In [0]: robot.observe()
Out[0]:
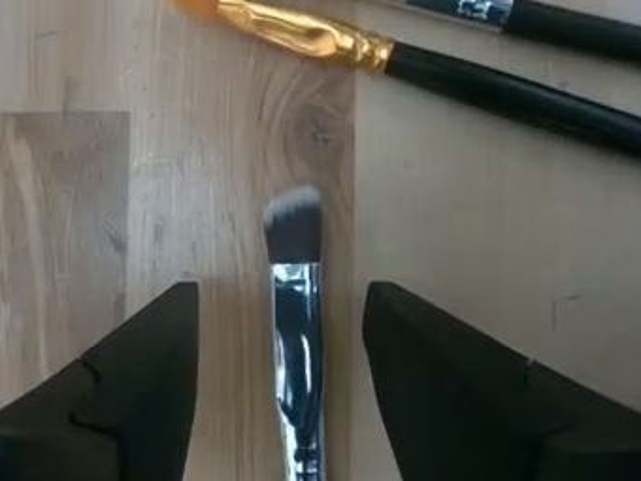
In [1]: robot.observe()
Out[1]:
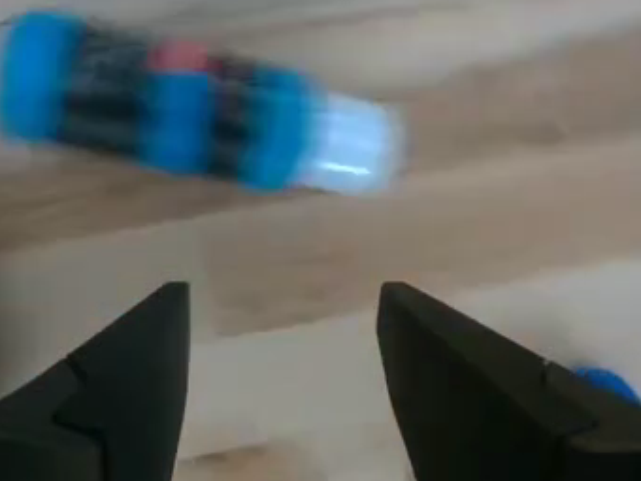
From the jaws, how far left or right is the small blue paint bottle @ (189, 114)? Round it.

Just about 2 centimeters to the left.

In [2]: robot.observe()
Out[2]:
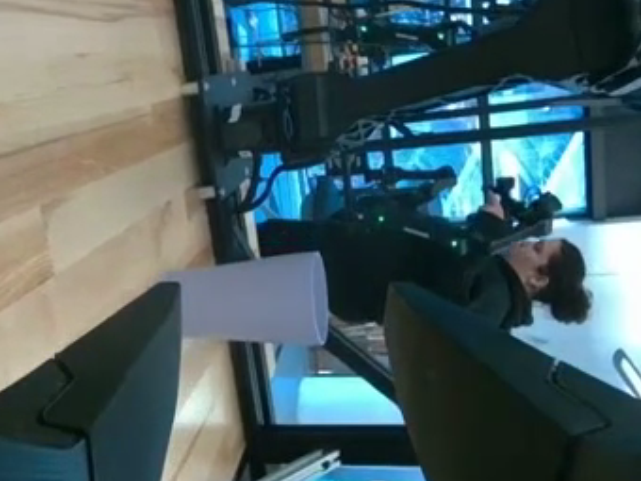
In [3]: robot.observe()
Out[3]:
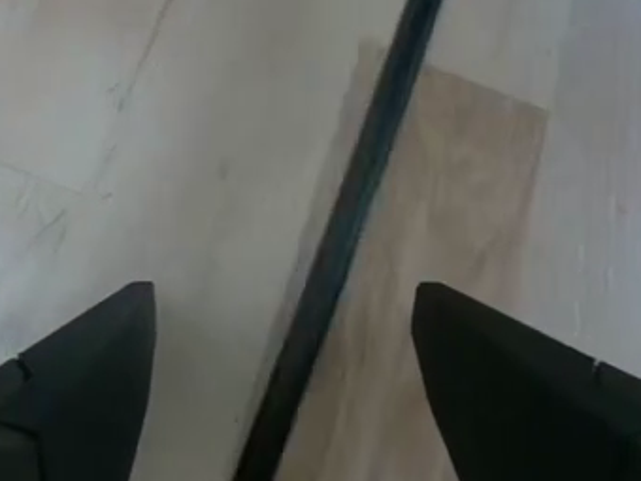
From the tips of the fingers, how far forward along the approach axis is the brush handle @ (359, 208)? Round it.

2 centimeters or so.

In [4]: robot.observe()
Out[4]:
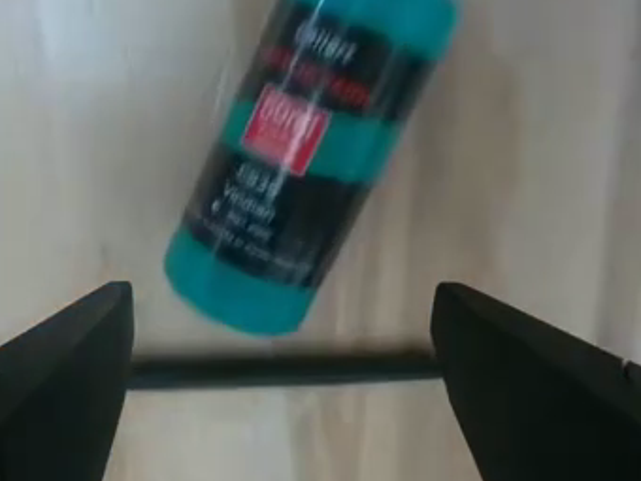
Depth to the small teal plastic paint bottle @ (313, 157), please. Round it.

The small teal plastic paint bottle @ (313, 157) sits about 11 centimeters away.

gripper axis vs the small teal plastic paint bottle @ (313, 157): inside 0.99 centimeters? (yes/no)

no

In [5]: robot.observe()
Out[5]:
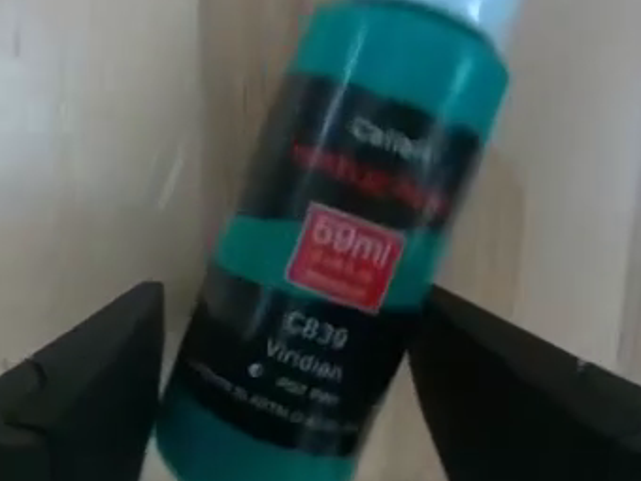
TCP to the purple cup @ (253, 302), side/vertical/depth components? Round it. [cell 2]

Go 0 centimeters to the left, 20 centimeters down and 34 centimeters forward.

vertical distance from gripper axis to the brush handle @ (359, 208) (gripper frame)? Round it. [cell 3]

It's 1 centimeter up.

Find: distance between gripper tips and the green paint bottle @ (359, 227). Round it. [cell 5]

Roughly 3 centimeters.

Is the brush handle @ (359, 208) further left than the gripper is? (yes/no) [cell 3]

no

